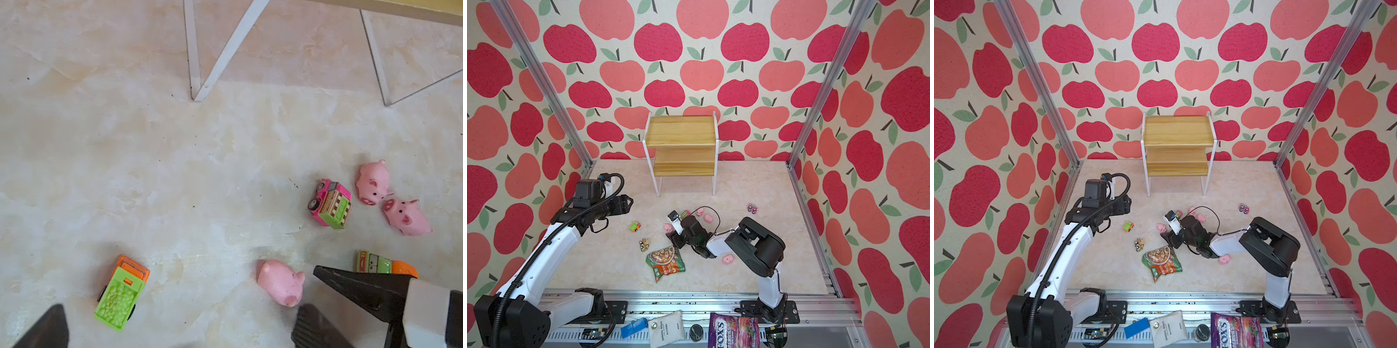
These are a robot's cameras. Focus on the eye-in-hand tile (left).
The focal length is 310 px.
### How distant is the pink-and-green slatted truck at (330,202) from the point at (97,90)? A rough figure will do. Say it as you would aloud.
Twenty-six centimetres

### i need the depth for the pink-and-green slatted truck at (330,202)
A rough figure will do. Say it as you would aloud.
Thirty-five centimetres

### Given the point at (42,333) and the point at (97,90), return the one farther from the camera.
The point at (97,90)

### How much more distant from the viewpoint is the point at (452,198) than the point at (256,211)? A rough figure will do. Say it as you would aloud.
Thirteen centimetres

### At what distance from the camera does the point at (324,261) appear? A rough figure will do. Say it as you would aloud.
Thirty-seven centimetres

